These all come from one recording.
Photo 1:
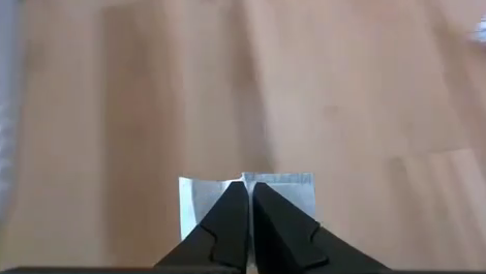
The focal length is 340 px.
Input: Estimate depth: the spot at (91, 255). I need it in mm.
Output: 151 mm
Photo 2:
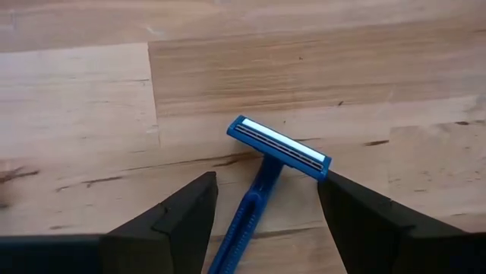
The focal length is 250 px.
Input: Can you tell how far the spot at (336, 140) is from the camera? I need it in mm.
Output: 113 mm
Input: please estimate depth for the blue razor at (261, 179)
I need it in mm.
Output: 107 mm
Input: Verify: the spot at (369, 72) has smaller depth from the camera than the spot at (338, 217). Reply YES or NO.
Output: NO
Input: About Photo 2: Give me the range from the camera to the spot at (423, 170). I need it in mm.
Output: 116 mm
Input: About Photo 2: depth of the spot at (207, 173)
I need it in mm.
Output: 103 mm
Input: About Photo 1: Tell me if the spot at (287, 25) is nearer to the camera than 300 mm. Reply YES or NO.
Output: YES
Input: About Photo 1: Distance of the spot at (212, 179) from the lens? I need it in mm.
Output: 159 mm
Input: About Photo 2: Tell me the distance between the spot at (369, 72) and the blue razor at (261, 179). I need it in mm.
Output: 68 mm
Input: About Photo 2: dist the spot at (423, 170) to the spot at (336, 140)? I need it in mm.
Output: 45 mm
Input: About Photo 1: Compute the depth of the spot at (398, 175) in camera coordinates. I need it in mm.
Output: 156 mm
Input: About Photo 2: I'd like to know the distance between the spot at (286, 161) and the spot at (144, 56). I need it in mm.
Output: 76 mm
